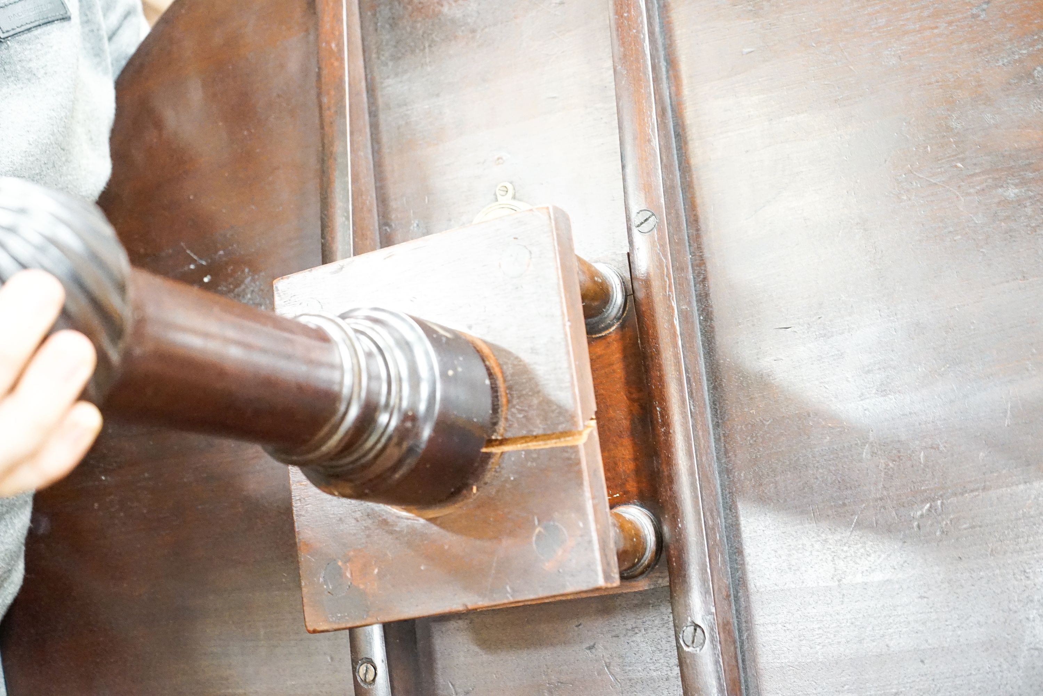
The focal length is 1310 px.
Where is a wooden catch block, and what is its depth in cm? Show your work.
Location: (532, 471)
Edges: (441, 611), (507, 217)
Apparent size = √((507 − 441)² + (611 − 217)²) = 399 px
Actual size ≈ 20.0 cm
Distance from the camera = focal length × actual size ÷ apparent size = 1310 × 20.0 ÷ 399 = 65.7 cm
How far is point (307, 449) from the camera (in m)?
0.571
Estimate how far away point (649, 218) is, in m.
0.760
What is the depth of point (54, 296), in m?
0.464
